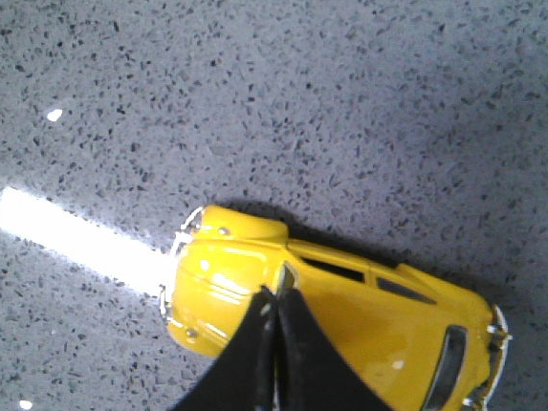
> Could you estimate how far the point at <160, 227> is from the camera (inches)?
around 6.8 inches
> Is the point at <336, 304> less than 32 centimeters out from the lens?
yes
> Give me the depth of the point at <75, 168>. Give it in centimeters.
around 17.6 centimeters
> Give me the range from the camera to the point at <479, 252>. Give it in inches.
around 6.5 inches
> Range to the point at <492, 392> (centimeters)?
around 16.5 centimeters
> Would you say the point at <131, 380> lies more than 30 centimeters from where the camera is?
no
